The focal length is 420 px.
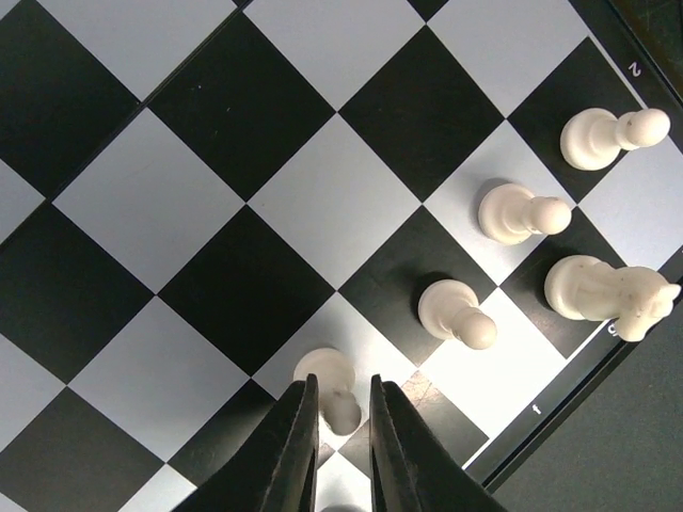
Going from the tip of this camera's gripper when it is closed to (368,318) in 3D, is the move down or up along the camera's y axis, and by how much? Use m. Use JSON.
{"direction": "up", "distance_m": 0.017}

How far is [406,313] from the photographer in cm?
11.1

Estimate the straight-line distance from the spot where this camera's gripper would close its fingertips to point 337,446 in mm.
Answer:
25

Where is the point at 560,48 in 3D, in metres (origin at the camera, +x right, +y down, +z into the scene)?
(0.057, -0.055, 0.109)

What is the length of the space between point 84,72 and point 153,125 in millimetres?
18

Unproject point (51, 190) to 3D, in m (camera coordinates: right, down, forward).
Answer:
(-0.068, -0.016, 0.096)

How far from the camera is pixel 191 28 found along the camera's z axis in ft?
0.32

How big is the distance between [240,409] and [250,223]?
0.05 meters

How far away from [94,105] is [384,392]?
0.298ft

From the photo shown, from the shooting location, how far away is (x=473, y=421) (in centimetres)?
11.8

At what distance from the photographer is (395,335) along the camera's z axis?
0.11m

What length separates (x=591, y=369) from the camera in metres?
0.12

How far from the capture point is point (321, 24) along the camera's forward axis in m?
0.10

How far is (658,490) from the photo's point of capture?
150 mm

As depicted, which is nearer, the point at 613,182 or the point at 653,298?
the point at 653,298

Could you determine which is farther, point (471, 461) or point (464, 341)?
point (471, 461)

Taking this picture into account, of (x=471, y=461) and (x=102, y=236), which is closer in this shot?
(x=102, y=236)

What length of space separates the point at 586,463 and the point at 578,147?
0.11m

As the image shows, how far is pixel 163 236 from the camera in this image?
10.1 centimetres

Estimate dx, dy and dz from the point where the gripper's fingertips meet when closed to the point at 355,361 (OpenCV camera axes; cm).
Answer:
(0.3, -0.6, 1.5)

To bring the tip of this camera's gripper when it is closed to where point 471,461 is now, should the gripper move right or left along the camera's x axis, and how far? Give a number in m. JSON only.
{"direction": "right", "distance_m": 0.036}

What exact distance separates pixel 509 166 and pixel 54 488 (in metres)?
0.14

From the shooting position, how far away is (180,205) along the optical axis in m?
0.10

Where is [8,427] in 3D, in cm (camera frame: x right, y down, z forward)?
(-8.2, 4.1, 10.1)

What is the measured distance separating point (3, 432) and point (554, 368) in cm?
14.5
